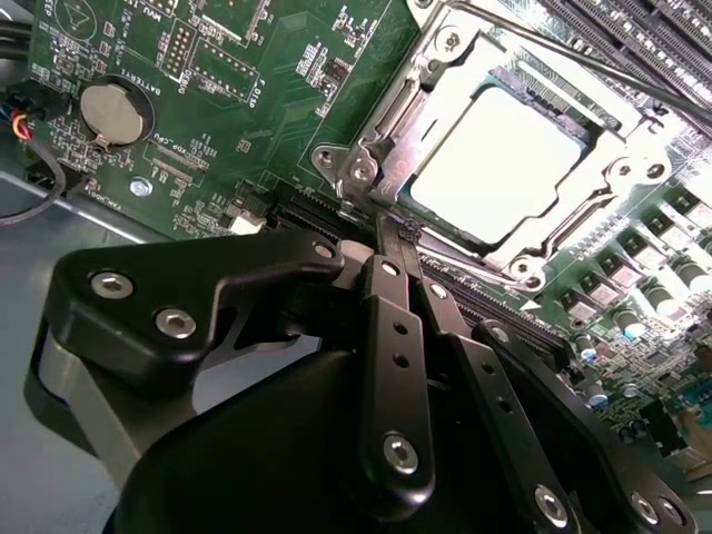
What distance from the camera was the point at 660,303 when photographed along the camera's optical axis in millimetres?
165

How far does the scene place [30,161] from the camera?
0.159 meters

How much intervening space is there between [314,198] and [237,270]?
0.076m

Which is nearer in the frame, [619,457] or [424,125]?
[619,457]

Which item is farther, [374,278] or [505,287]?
[505,287]

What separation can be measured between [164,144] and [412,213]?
0.089 meters

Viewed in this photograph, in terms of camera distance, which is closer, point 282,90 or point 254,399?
point 254,399

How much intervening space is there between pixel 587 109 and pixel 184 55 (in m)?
0.123

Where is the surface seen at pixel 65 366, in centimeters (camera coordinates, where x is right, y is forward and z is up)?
(-4.7, 7.0, -1.6)

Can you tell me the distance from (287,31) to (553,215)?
0.104m

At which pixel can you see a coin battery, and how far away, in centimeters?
(112, 111), 14.0 centimeters

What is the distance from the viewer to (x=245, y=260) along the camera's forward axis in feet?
0.304

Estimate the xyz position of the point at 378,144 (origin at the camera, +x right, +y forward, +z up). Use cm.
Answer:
(0.8, 14.0, 3.8)

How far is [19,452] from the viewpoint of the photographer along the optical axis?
25.2cm

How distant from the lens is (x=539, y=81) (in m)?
0.128

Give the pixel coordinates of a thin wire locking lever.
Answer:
(577, 59)

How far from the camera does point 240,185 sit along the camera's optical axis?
0.518ft

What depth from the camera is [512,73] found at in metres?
0.127

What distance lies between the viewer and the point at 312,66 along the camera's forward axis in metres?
0.134

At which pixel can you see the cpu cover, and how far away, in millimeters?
(389, 132), 138 millimeters
